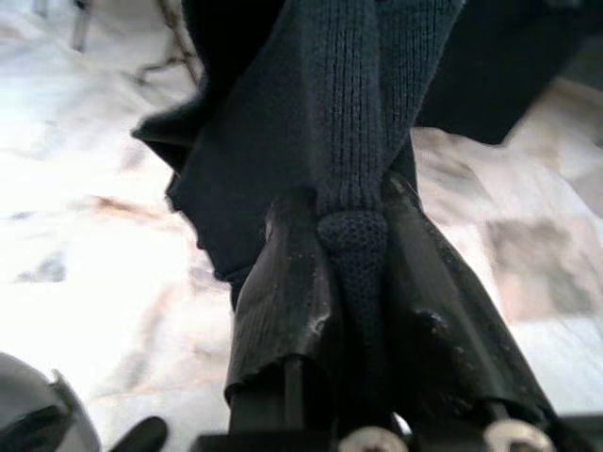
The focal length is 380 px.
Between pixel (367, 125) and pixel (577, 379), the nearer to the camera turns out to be pixel (367, 125).
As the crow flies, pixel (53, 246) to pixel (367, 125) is 106 cm.
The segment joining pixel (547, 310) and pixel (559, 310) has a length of 3 cm.
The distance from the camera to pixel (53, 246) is 92 cm.
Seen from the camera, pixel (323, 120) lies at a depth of 7 cm.
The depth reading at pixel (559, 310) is 91 cm.
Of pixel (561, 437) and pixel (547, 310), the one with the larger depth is pixel (547, 310).
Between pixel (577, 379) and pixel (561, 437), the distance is 97 cm.
